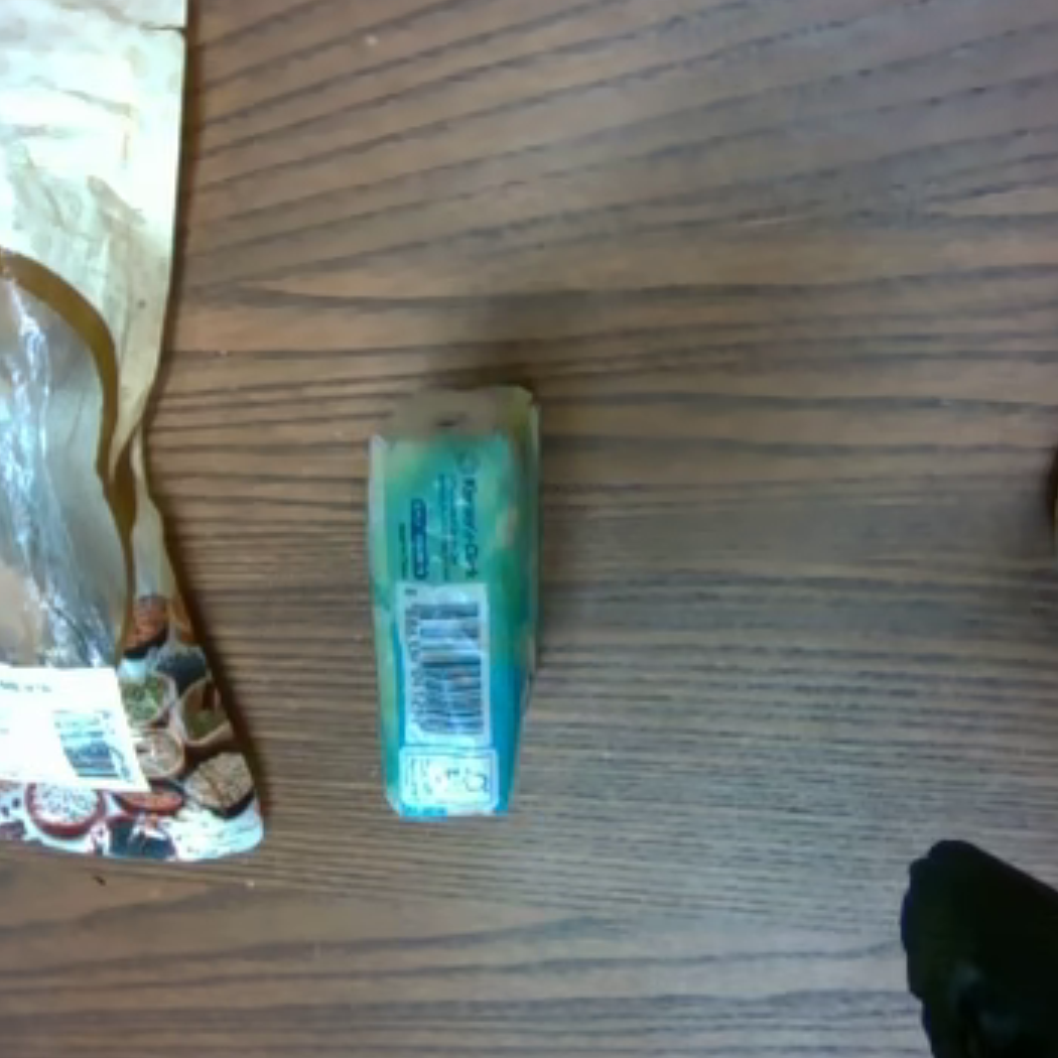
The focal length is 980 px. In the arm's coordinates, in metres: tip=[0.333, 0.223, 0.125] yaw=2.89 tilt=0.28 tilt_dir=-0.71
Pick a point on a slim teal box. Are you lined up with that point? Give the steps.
Slim teal box: pixel (454, 618)
Where the gripper would land: (590, 513)
Gap right in the image ≈ -0.018 m
Gap up in the image ≈ -0.007 m
Image right, in the arm's axes = (cos(yaw), sin(yaw)) = (cos(2.89), sin(2.89)) = (-0.969, 0.249)
Image up, in the arm's axes = (-sin(yaw), cos(yaw)) = (-0.249, -0.969)
Move = gap right × image right + gap up × image up = -0.018 × (-0.969, 0.249) + (-0.007) × (-0.249, -0.969) = (0.019, 0.002) m
New position = tip + move = (0.333, 0.223) + (0.019, 0.002) = (0.352, 0.225) m
Distance to move = √(0.019² + 0.002²) = 0.019 m
Lined up (within 0.02 m)? 0.019 < 0.02, so yes
